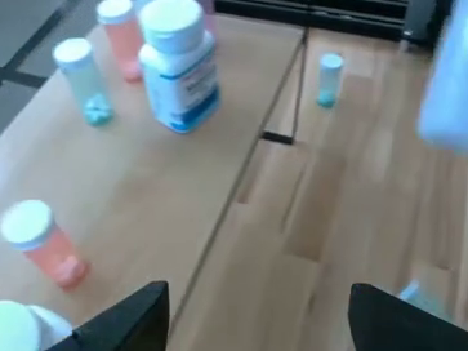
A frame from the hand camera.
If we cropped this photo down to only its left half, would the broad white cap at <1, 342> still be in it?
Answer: yes
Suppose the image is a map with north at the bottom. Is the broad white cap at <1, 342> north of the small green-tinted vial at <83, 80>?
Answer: yes
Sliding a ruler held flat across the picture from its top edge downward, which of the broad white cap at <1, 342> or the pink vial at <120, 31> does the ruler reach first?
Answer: the pink vial
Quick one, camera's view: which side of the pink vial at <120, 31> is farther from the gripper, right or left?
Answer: left
